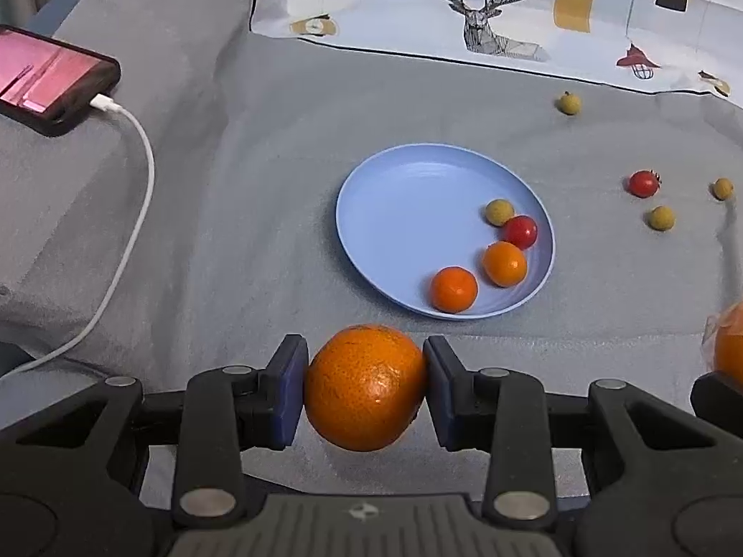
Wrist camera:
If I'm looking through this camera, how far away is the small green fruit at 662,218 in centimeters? roughly 49.8 centimeters
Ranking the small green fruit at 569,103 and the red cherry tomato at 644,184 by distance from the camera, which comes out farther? the small green fruit
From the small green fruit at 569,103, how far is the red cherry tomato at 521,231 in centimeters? roughly 23.7 centimeters
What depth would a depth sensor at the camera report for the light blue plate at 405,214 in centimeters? roughly 48.4 centimeters
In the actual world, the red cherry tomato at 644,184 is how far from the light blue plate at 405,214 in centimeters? roughly 26.9 centimeters
